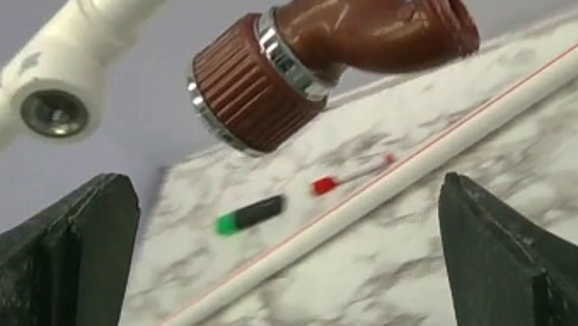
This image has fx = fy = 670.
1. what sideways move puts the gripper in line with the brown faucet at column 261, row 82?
left 7 millimeters
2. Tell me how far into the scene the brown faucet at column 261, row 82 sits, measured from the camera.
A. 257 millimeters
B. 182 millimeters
B
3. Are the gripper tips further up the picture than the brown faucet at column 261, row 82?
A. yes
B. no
B
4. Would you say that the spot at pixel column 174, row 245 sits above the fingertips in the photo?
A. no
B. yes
A
